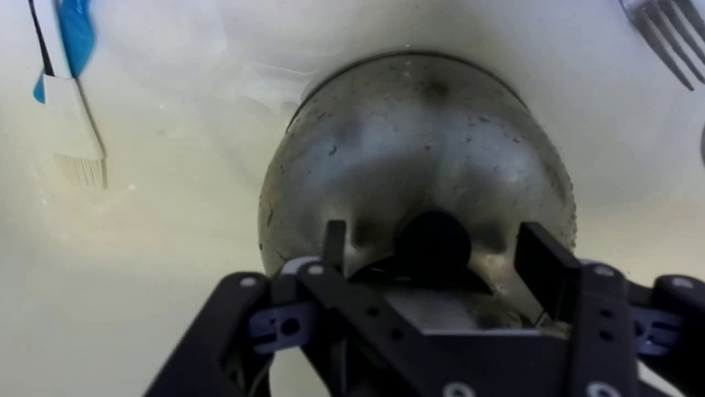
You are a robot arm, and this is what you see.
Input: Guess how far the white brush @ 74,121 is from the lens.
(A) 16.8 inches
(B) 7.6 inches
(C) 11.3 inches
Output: C
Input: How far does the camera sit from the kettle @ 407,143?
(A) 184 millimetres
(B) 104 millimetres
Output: A
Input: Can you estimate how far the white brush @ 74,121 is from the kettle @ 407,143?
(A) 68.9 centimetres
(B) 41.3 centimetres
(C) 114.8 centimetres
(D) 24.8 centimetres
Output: D
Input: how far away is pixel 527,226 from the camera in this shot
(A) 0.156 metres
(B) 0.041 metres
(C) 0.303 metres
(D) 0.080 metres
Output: A
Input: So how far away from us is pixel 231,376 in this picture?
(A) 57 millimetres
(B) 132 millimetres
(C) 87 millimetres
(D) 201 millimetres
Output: C
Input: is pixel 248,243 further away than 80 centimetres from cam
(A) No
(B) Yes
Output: A
